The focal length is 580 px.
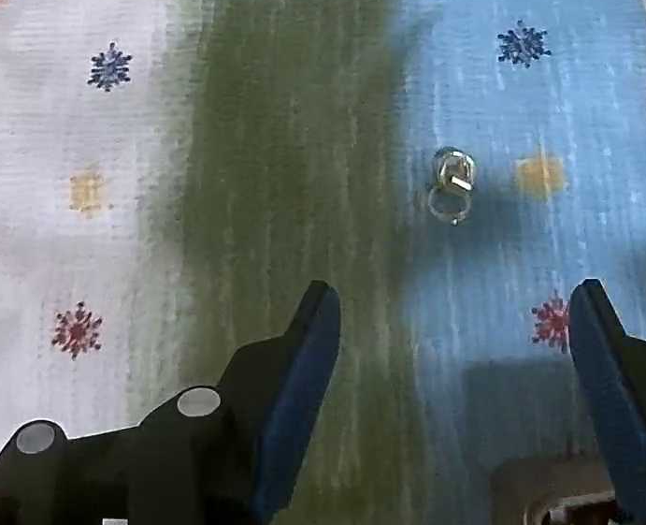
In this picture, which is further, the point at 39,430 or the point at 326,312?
the point at 326,312

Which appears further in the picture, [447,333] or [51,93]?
[51,93]

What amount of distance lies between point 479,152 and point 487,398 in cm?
9.4

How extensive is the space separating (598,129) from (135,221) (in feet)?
0.63

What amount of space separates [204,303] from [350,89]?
0.10m

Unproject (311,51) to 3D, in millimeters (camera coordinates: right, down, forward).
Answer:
(-7, -88, 231)

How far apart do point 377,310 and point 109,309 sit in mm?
105

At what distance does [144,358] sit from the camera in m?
0.21

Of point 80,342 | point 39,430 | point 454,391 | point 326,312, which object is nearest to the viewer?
point 39,430

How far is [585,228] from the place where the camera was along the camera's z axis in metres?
0.20

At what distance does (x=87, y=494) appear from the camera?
0.08 m

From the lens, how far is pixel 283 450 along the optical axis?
0.297ft

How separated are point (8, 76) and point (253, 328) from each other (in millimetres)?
178

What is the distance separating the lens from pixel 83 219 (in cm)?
22.9

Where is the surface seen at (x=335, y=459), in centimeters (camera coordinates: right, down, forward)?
(0.2, 7.0, 19.7)

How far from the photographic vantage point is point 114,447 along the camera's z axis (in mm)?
86

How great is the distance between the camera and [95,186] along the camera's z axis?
0.758 ft

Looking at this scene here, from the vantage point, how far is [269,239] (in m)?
0.22

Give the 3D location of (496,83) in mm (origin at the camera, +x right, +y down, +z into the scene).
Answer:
(70, -72, 217)

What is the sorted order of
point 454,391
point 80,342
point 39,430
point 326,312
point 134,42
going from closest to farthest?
point 39,430 < point 326,312 < point 454,391 < point 80,342 < point 134,42

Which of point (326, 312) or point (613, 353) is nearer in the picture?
point (613, 353)

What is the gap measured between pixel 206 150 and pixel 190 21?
64mm

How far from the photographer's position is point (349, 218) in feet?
0.70
